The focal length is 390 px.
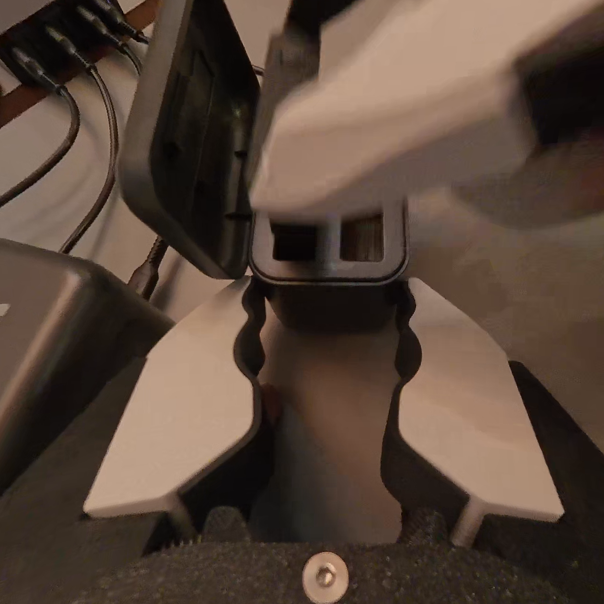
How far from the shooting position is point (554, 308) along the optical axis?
146mm

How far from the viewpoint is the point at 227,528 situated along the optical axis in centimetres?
5.7

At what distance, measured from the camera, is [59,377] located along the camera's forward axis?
10.3cm

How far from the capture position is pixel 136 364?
9.0 centimetres

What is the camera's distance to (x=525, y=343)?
0.143m

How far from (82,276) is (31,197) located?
4.88 inches

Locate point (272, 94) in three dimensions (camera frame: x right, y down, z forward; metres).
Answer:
(-0.007, -0.052, 0.099)

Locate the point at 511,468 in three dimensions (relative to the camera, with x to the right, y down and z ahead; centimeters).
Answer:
(3.7, 2.9, 6.4)

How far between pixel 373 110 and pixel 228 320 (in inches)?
2.59

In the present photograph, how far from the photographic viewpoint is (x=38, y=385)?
9.9cm

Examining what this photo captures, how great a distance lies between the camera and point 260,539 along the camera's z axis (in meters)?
0.130

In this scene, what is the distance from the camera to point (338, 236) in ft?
0.377

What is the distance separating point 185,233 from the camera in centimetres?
9.3

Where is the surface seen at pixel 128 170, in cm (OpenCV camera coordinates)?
(-3.4, -2.6, 8.2)

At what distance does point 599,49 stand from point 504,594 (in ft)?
0.205

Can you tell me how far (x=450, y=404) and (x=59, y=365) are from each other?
96 millimetres
